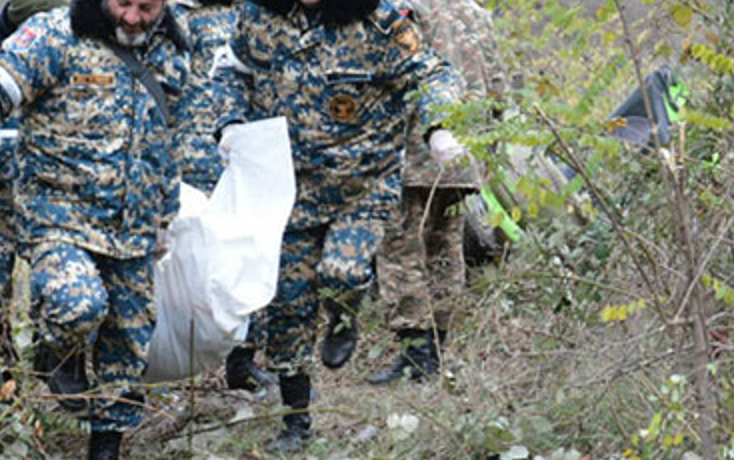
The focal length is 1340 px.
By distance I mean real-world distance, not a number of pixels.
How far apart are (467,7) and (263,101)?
1.33m

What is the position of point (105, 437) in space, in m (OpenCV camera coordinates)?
(-0.82, 0.65, 4.23)

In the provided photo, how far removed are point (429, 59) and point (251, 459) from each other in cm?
146

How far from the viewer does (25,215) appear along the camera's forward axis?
409 centimetres

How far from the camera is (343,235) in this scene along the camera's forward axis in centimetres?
455

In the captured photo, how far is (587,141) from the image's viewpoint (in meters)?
2.77

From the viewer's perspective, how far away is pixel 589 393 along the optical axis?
13.2ft

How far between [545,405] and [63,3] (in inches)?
92.5

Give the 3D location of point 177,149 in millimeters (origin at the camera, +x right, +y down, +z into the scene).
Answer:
(-627, -268, 4434)

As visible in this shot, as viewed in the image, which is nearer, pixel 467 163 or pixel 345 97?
pixel 467 163

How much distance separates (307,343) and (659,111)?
8.68ft

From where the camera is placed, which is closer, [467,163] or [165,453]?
[467,163]

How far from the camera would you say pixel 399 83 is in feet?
14.7

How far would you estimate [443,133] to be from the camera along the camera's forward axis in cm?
412

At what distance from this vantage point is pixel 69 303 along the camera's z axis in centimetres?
392

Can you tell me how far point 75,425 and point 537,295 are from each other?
62.3 inches

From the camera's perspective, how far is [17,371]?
13.2 ft

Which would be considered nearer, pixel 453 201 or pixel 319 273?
pixel 319 273

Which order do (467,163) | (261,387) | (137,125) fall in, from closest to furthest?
1. (467,163)
2. (137,125)
3. (261,387)

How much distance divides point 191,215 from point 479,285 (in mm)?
1398

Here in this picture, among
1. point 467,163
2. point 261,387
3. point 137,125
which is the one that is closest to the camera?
point 467,163

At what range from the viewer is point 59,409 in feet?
14.8

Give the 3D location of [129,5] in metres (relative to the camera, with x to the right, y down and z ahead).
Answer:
(-0.72, -0.68, 4.08)
